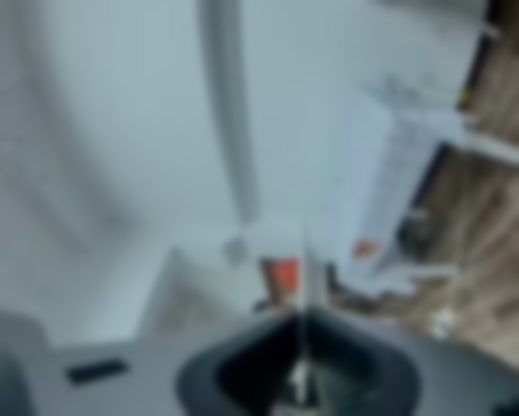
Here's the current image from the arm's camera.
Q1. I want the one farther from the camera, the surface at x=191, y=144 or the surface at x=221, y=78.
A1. the surface at x=191, y=144

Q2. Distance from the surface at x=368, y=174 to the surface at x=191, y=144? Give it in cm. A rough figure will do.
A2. 102 centimetres

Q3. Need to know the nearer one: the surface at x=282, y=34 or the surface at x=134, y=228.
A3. the surface at x=282, y=34

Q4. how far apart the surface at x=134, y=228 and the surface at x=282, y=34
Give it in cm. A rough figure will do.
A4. 224 centimetres

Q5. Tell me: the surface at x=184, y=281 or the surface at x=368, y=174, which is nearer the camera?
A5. the surface at x=368, y=174

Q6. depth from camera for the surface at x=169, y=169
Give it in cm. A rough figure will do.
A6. 136 centimetres

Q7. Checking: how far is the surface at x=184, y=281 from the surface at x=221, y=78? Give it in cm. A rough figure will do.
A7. 324 centimetres

